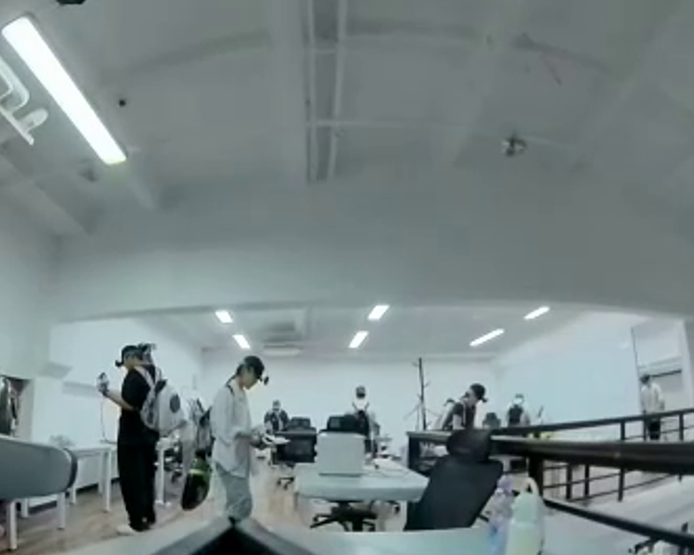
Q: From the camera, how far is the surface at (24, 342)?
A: Close to 6.4 feet.
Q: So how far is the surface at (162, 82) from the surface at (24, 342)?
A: Approximately 8.8 feet.
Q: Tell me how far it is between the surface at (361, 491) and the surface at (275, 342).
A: Just about 11.7 feet.
